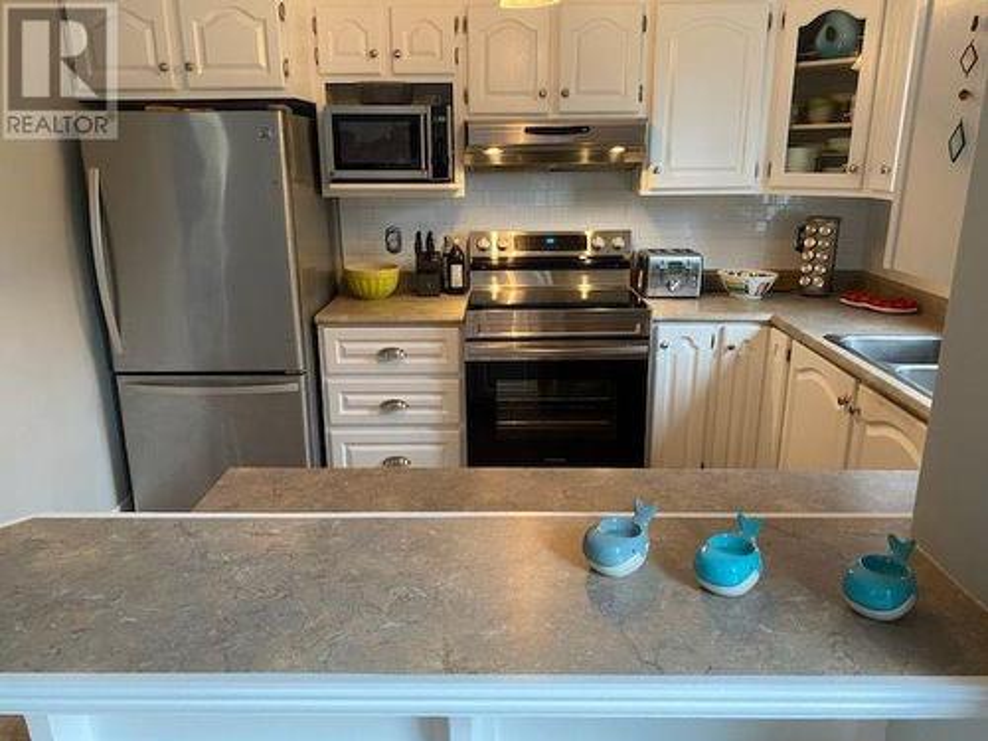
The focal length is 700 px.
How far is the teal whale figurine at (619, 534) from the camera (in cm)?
90.4
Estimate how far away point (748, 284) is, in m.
3.21
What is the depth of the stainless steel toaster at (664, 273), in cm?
317.6
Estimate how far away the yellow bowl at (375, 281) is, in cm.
321.3
